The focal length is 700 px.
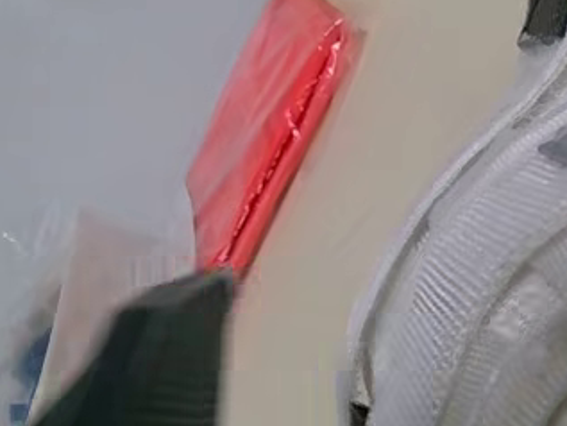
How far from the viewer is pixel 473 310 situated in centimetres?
7.2

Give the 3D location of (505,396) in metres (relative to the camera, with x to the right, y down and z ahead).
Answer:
(0.023, 0.019, 0.069)

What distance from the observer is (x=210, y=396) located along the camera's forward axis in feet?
0.289

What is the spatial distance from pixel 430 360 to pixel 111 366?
0.034 metres

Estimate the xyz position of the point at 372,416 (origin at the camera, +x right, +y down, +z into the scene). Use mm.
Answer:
(10, 24, 81)

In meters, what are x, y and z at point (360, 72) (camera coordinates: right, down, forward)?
(0.043, -0.077, 0.389)

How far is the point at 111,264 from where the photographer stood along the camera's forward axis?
470mm

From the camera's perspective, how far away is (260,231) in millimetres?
425

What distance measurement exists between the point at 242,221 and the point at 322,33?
0.402 ft

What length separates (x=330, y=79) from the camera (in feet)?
1.365

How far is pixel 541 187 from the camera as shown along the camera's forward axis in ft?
0.240

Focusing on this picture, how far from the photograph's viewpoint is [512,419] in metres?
0.069

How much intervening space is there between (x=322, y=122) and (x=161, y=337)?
340 mm

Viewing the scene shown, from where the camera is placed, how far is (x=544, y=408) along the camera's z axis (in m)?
0.068

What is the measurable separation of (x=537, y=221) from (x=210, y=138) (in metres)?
0.491

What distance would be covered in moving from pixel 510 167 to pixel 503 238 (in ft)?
0.037

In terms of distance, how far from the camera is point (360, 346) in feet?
0.283
